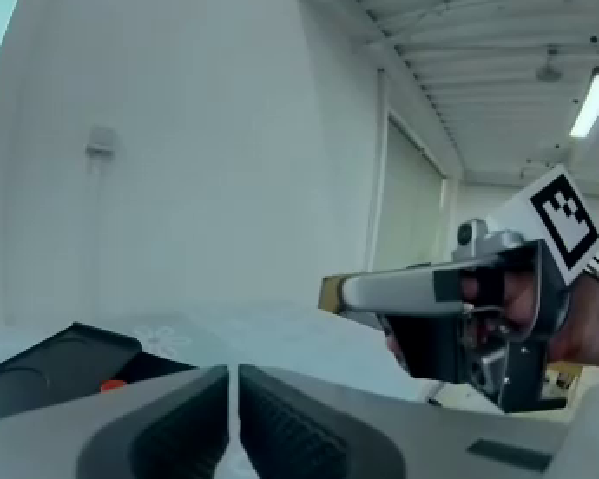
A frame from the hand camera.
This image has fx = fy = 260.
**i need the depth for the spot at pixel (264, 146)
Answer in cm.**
The z-distance from the camera to the spot at pixel (264, 146) is 115.2 cm.

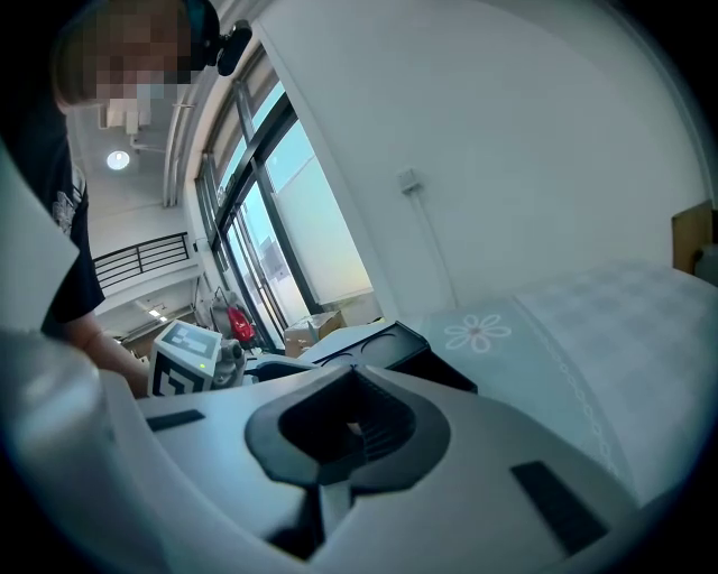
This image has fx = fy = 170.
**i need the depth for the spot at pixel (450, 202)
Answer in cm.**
The z-distance from the camera to the spot at pixel (450, 202) is 58.6 cm.

